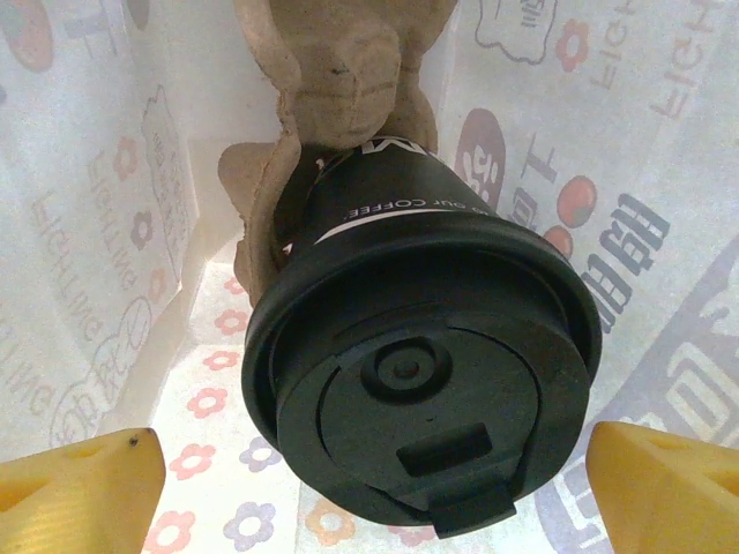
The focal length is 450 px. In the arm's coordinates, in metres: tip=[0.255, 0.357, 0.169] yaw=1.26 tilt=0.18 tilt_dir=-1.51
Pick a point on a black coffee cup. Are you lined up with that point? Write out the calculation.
Black coffee cup: pixel (416, 347)
Spot straight below the gripper: (381, 417)
Offset right in the image ≈ 0.007 m
Offset up in the image ≈ 0.020 m
Image right, in the arm's axes = (cos(yaw), sin(yaw)) = (cos(1.26), sin(1.26)) = (0.306, 0.952)
Image up, in the arm's axes = (-sin(yaw), cos(yaw)) = (-0.952, 0.306)
Move = offset right * image right + offset up * image up = 0.007 * (0.306, 0.952) + 0.020 * (-0.952, 0.306) = (-0.017, 0.013) m
New position = tip + move = (0.255, 0.357) + (-0.017, 0.013) = (0.238, 0.370) m
Length of the move = sqrt((-0.017)^2 + 0.013^2) = 0.021 m
Lined up (within 0.02 m)? 0.021 >= 0.02, so no
